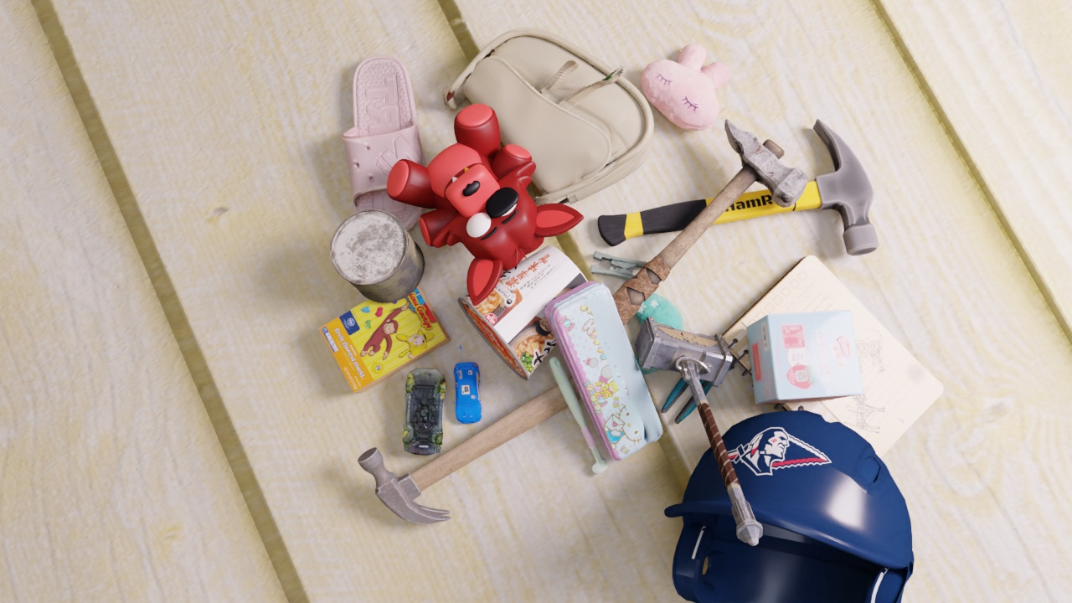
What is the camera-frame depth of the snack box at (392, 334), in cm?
93.1
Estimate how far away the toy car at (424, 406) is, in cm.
92.1
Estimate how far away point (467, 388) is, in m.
0.89
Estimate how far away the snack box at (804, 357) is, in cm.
84.6
